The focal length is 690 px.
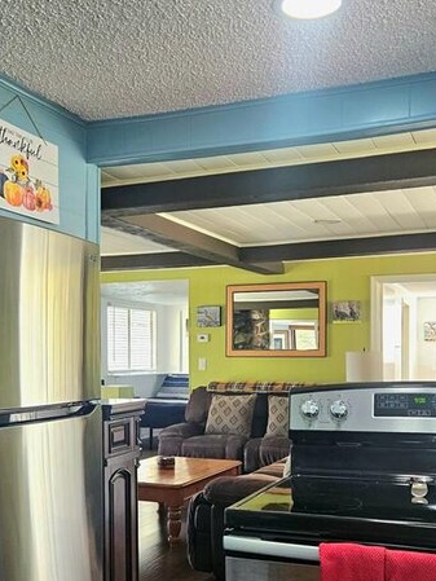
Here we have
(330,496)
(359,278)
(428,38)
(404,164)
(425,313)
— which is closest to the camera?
(330,496)

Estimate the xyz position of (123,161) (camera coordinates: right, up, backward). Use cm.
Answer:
(-37, 49, -274)

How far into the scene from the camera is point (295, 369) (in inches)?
299

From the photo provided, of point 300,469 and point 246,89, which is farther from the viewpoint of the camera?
point 246,89

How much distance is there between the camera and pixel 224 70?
7.39ft

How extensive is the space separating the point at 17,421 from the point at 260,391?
5547 mm

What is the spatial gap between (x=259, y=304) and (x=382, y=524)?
645 cm

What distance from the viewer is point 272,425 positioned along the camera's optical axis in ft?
23.0

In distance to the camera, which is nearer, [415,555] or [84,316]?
[415,555]

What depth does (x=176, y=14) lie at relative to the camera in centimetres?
186

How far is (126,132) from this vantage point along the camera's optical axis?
8.97ft

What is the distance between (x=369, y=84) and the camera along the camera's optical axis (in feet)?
7.85

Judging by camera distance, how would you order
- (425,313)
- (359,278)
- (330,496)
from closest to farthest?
1. (330,496)
2. (359,278)
3. (425,313)

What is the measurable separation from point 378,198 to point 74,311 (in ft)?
9.52

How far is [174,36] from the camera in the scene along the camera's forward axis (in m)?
2.00

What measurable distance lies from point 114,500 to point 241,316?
17.5ft

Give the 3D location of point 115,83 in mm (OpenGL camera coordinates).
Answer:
(-336, 669, -2345)

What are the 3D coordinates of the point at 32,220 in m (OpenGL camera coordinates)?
(-0.64, 0.24, -2.42)

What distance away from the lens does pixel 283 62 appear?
220cm

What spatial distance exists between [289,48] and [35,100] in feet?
2.96

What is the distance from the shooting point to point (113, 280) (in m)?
9.30

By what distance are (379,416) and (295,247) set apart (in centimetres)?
481
